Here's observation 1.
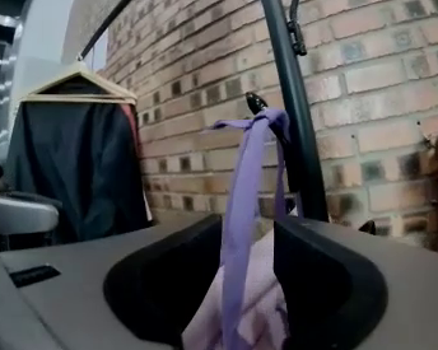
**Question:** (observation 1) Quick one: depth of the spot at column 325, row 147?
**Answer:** 0.360 m from the camera.

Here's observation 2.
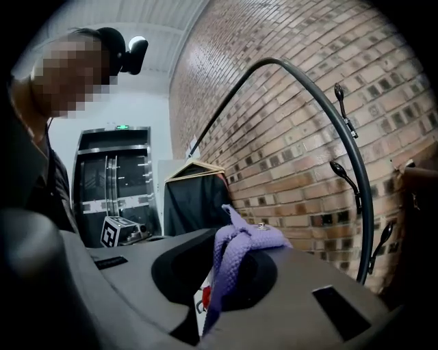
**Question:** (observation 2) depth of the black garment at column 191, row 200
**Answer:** Somewhere near 0.688 m.

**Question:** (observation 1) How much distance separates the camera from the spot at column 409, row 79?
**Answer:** Its depth is about 0.226 m.

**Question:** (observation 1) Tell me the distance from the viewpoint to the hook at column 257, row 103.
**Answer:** It's roughly 0.194 m from the lens.

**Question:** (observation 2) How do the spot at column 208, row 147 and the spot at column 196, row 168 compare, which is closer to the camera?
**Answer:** That would be the spot at column 196, row 168.

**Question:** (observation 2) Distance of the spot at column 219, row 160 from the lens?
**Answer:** It's 0.842 m away.

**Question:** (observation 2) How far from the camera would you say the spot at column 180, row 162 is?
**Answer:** It's 1.575 m away.

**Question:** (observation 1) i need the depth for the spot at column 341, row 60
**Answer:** Estimated at 0.292 m.

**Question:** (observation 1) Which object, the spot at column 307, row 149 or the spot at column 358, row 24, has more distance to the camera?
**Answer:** The spot at column 358, row 24 is deeper.

